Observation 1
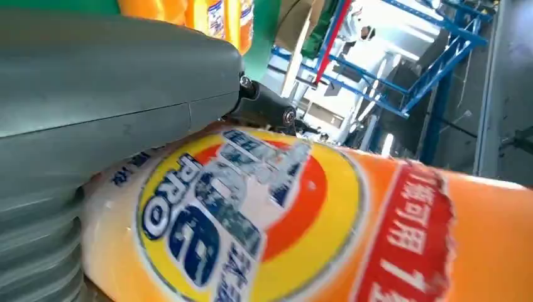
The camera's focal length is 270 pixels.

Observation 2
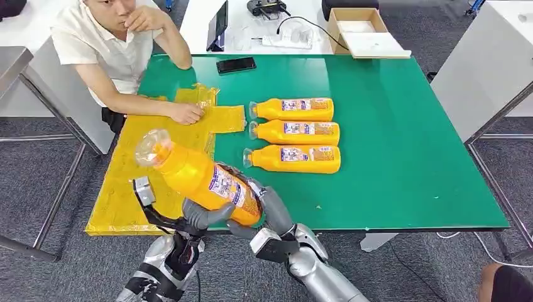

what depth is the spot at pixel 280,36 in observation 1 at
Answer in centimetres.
approx. 88.9 cm
